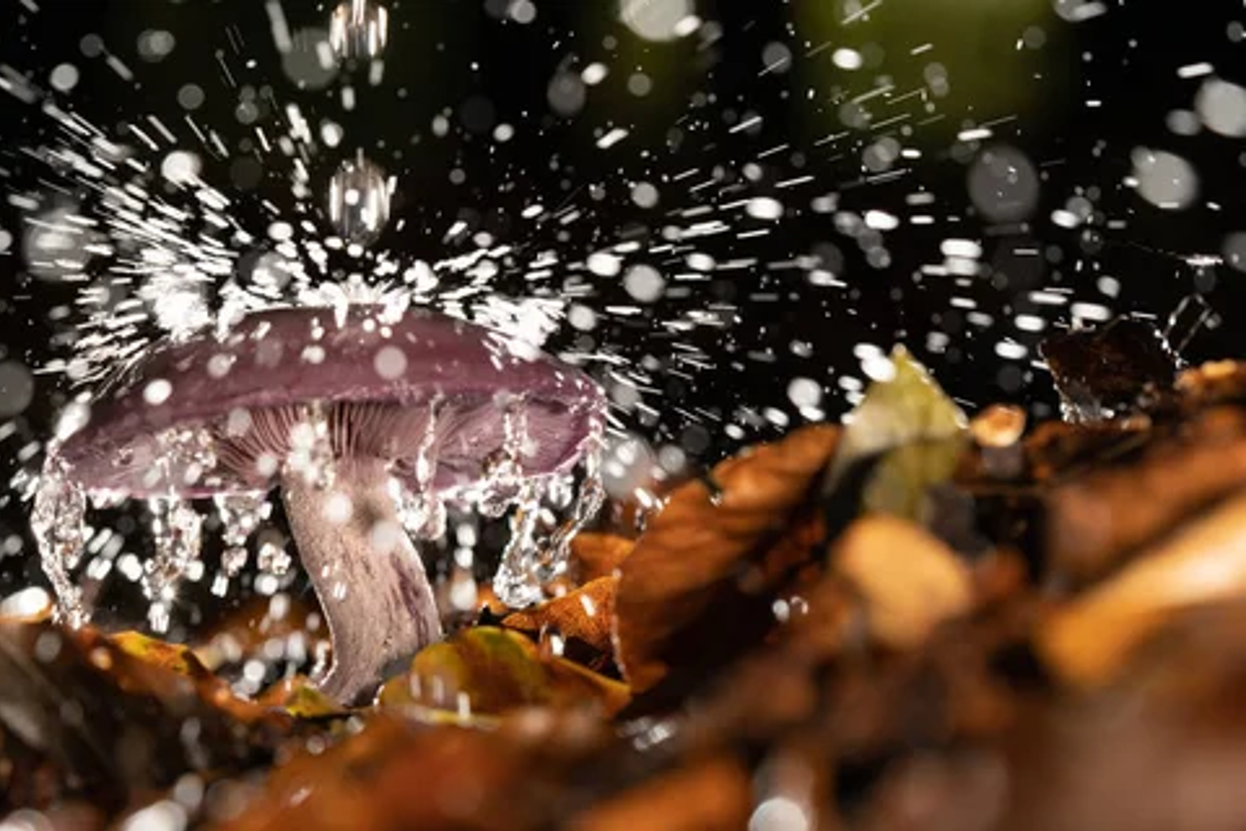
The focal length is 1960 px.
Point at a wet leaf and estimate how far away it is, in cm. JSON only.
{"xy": [66, 715], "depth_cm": 27.2}
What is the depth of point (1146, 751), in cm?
21.8
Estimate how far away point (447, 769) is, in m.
0.233
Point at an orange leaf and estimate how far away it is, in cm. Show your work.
Location: (720, 559)
Edges: (626, 676), (829, 427)
Apparent span = √((829 − 626)² + (676 − 427)²) = 321 px
Physical span ≈ 4.5 cm
Depth = focal length × physical span / apparent span = 1960 × 4.5 / 321 = 27.5 cm
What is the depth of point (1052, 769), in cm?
22.0
